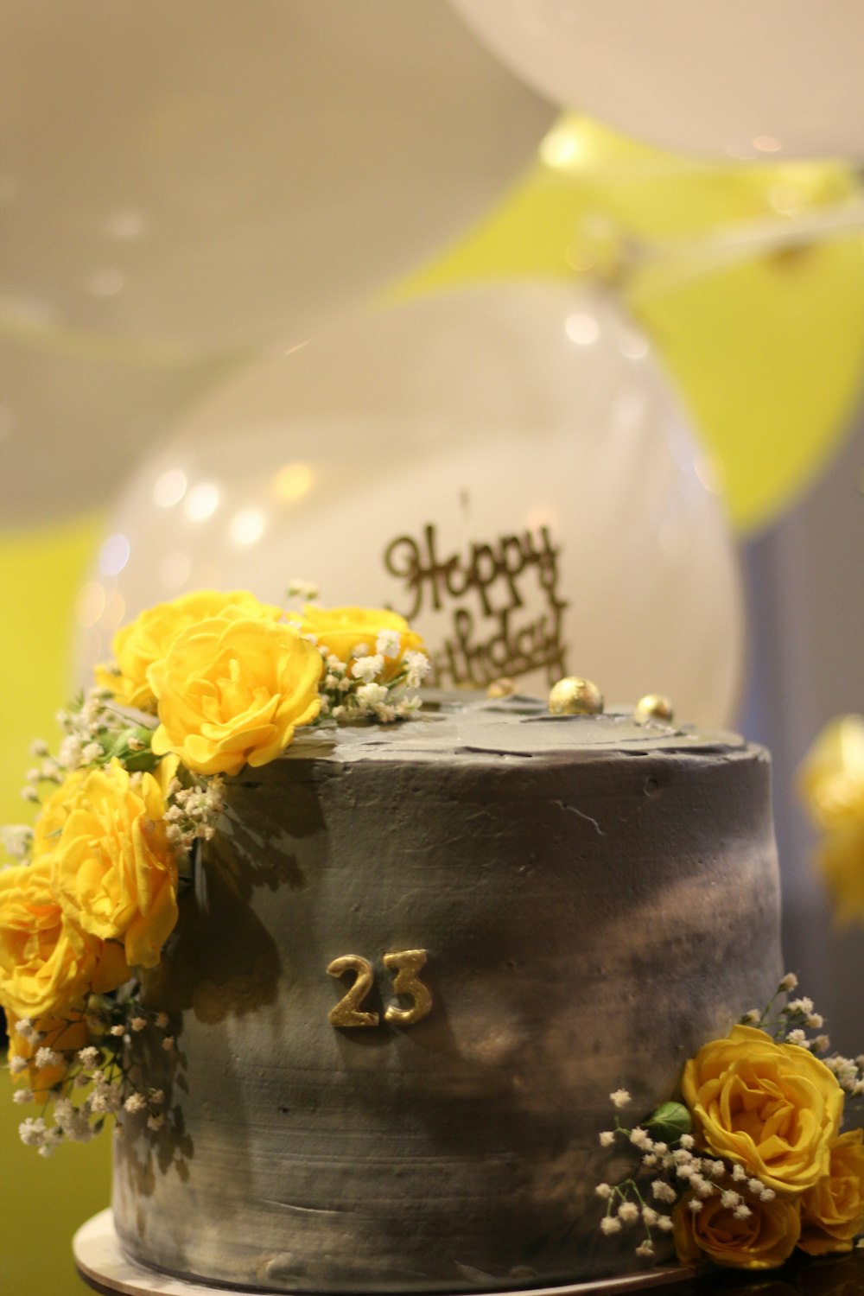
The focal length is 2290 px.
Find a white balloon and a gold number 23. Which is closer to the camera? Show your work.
White balloon: pixel (462, 474), depth ≈ 86.2 cm
Gold number 23: pixel (365, 982), depth ≈ 57.0 cm
Depths: 57.0 < 86.2
Closer: gold number 23
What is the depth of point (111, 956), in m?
0.597
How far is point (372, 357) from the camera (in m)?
0.886
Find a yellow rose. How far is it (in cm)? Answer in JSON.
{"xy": [118, 863], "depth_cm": 57.6}
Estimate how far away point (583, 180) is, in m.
1.075
